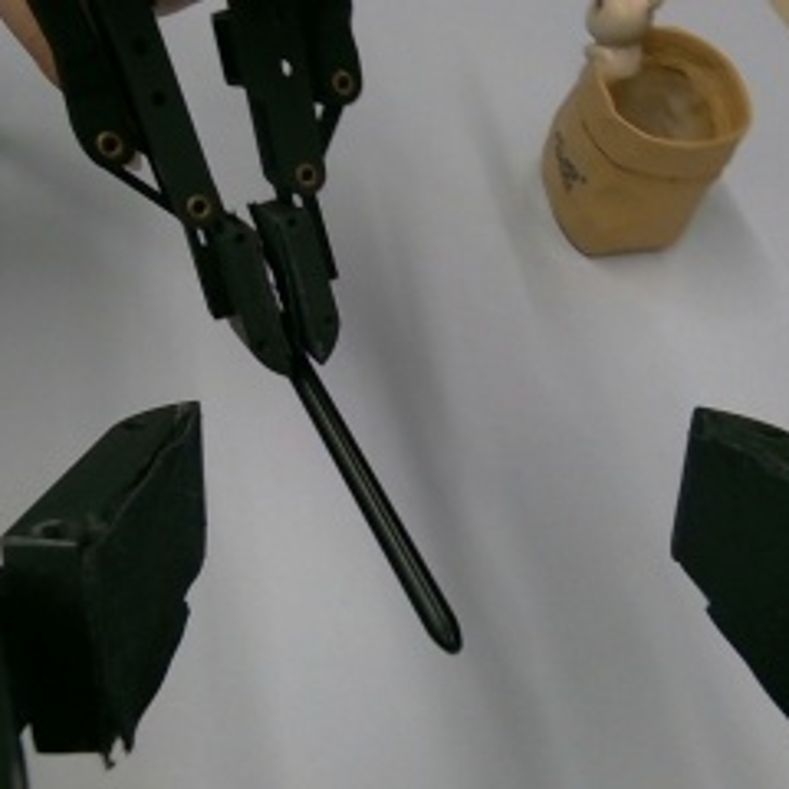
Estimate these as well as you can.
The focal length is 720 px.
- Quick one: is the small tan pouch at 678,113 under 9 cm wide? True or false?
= true
